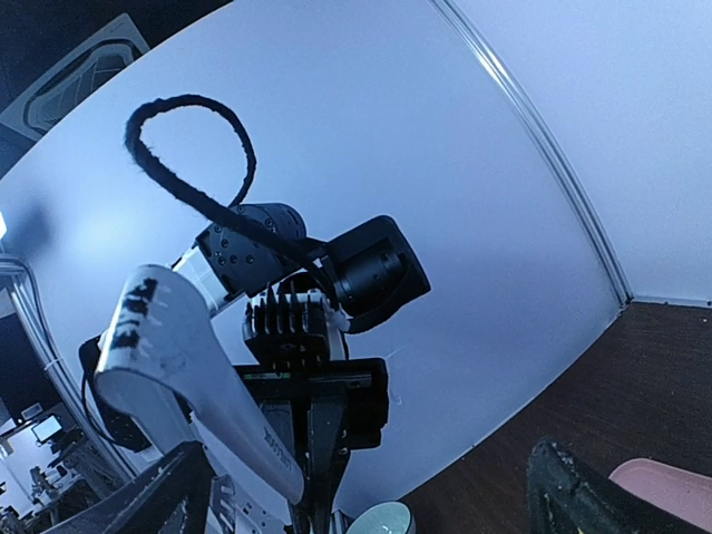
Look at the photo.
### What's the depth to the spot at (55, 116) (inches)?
63.3 inches

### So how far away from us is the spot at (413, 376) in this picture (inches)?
24.5 inches

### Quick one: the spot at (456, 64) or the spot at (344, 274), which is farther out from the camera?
the spot at (456, 64)

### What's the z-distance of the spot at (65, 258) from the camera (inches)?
21.8 inches

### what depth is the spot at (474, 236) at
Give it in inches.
25.2 inches

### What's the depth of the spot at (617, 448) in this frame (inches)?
14.4 inches

